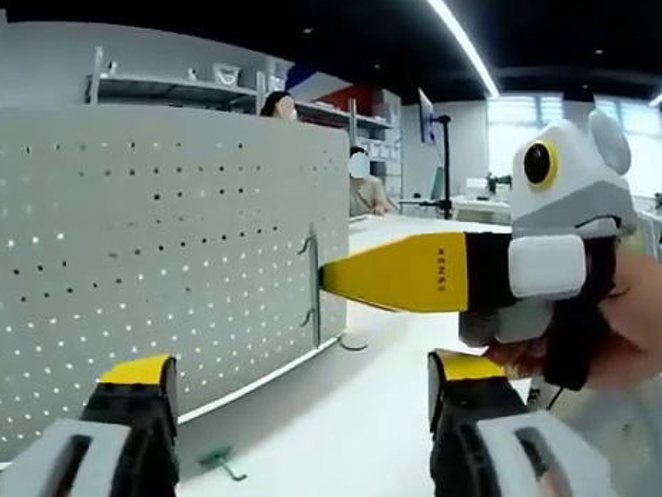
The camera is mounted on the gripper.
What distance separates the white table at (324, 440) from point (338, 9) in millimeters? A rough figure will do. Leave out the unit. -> 3369
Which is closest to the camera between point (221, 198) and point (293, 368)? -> point (221, 198)
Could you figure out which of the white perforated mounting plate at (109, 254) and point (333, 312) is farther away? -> point (333, 312)
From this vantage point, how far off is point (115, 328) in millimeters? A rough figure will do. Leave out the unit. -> 238
